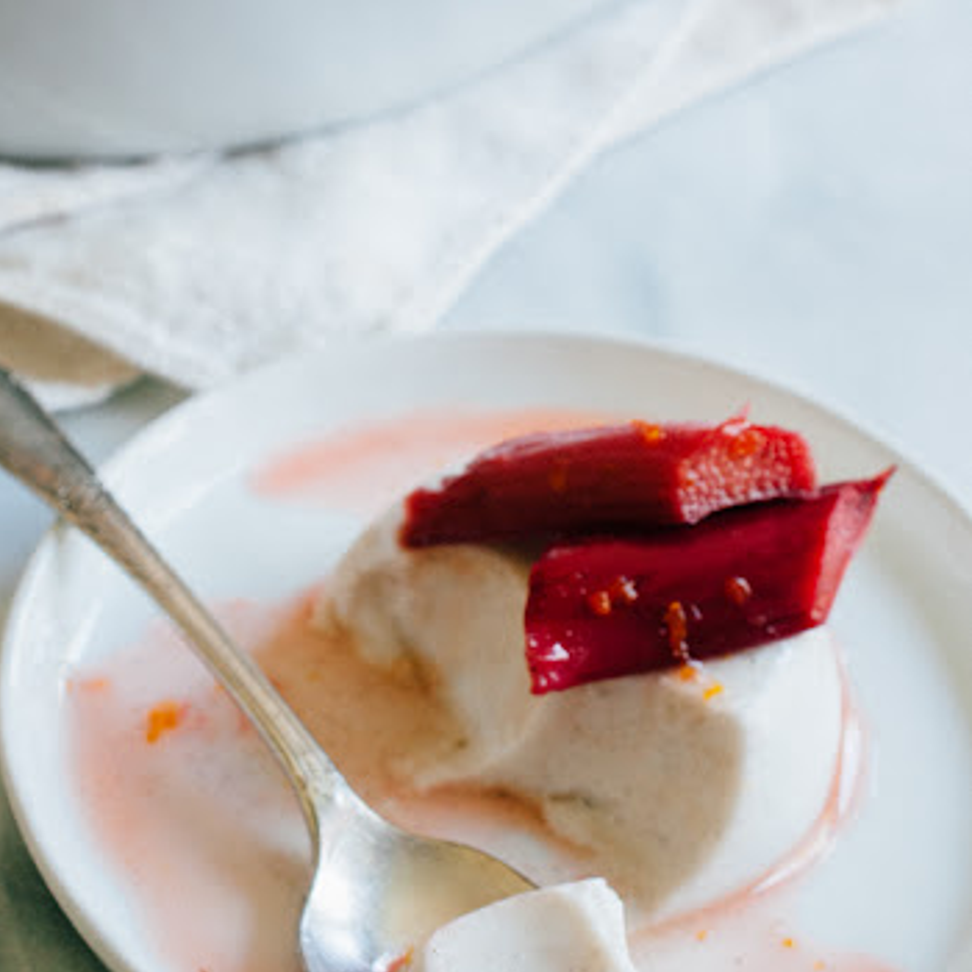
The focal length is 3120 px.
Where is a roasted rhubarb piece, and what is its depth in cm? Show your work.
Location: (609, 481)
Opposite edges: (406, 509), (809, 454)
Apparent span = √((809 − 406)² + (509 − 454)²) = 407 px
Physical span ≈ 5.7 cm
Distance from the camera = focal length × physical span / apparent span = 3120 × 5.7 / 407 = 43.7 cm
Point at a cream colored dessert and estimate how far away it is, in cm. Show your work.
Location: (601, 742)
Opposite edges: (329, 598), (812, 820)
Apparent span = √((812 − 329)² + (820 − 598)²) = 532 px
Physical span ≈ 7.3 cm
Distance from the camera = focal length × physical span / apparent span = 3120 × 7.3 / 532 = 42.8 cm
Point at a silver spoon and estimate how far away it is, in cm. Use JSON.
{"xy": [348, 837], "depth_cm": 42.4}
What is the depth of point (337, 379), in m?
0.503
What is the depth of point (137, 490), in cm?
48.5
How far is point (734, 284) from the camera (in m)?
0.556
